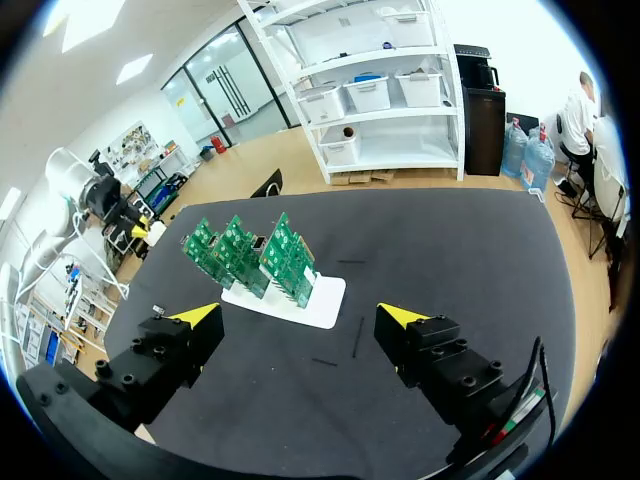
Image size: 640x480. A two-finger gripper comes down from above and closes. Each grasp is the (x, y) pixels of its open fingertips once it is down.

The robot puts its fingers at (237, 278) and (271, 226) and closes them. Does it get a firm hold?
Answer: No

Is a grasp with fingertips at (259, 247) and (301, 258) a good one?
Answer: Yes

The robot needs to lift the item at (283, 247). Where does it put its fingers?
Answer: [[265, 282], [291, 225]]

